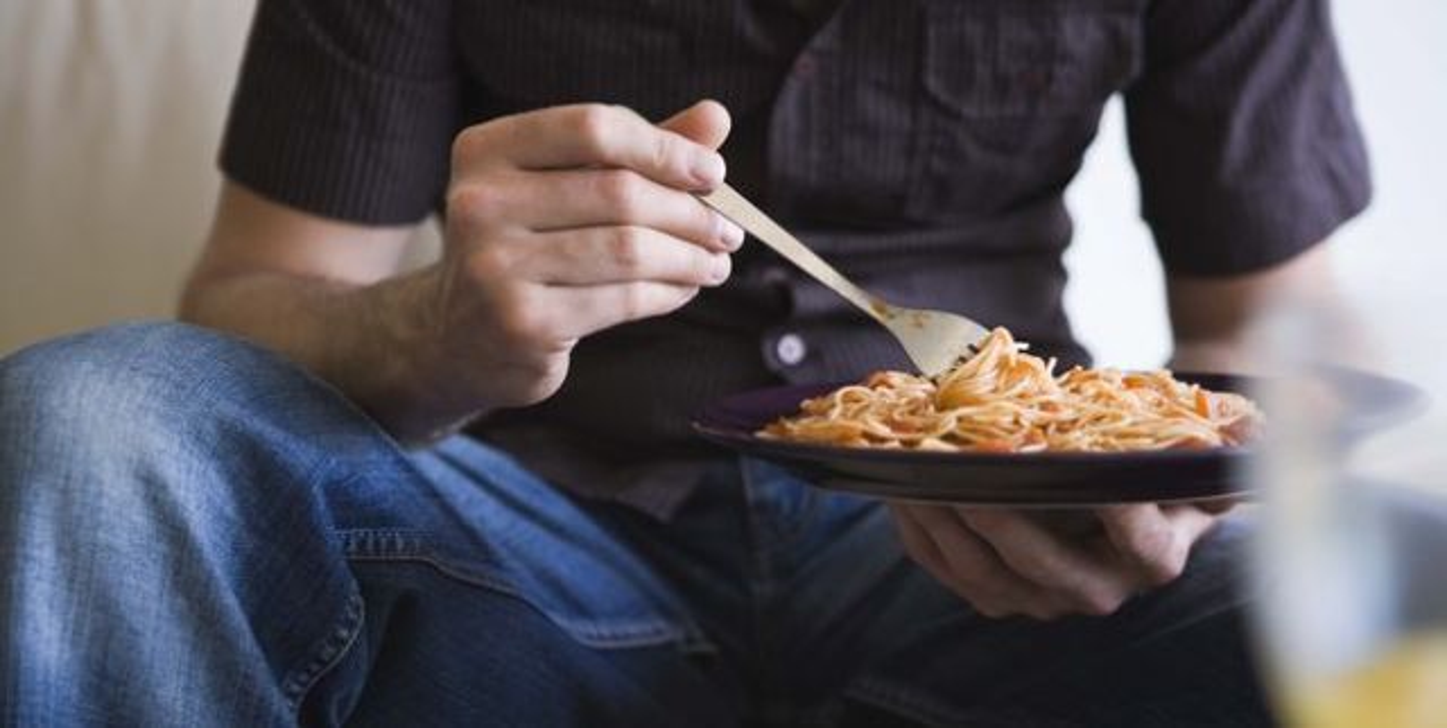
If you stretched a string from the pasta noodles at (1023, 410) straight to the fork at (898, 319), how long would it be? A rough figure will do.
106 millimetres
need distance the dark plate at (1034, 464) to the spot at (365, 48)
A rough figure will do.
494 millimetres
Which is nearest the camera out of the pasta noodles and the dark plate at (1034, 464)?
the dark plate
